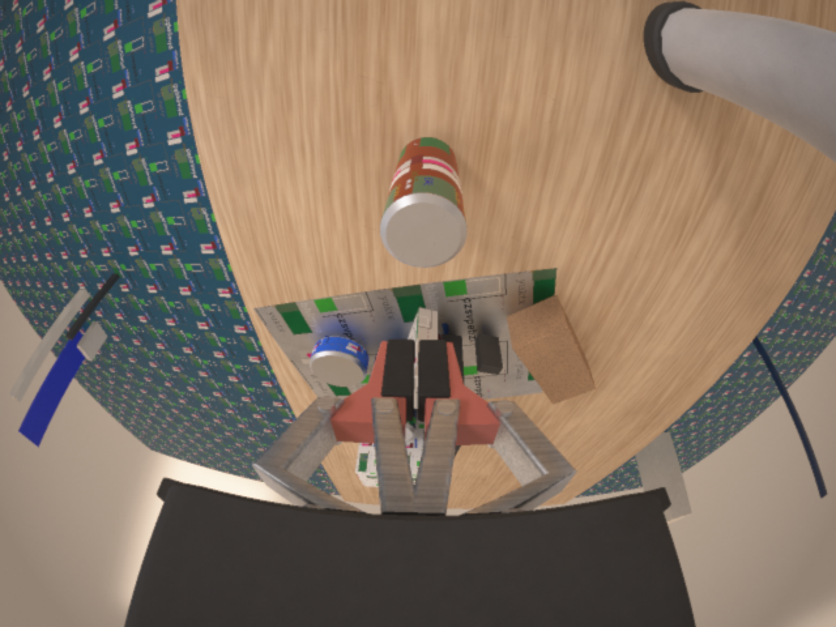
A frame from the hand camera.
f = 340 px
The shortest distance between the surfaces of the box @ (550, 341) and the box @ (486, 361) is 26 mm.
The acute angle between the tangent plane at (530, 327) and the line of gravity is 0°.
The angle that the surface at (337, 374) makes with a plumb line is 90°.
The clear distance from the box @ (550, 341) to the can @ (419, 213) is 195 mm.
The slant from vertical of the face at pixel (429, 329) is 0°.
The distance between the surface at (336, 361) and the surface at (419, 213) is 315 mm.
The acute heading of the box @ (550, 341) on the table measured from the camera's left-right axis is 54°.
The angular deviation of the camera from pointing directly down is 45°.
